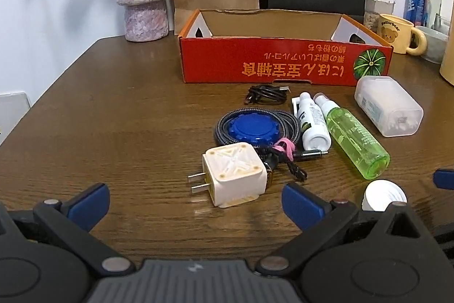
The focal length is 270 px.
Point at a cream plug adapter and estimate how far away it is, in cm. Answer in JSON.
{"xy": [232, 174], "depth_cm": 19.7}
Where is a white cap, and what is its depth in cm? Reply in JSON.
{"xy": [383, 196], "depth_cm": 17.5}
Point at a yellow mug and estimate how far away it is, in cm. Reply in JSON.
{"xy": [397, 34], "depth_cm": 47.9}
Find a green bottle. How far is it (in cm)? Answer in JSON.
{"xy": [355, 143], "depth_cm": 22.3}
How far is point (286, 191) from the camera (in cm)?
13.1
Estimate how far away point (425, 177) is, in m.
0.201
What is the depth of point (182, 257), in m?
0.174
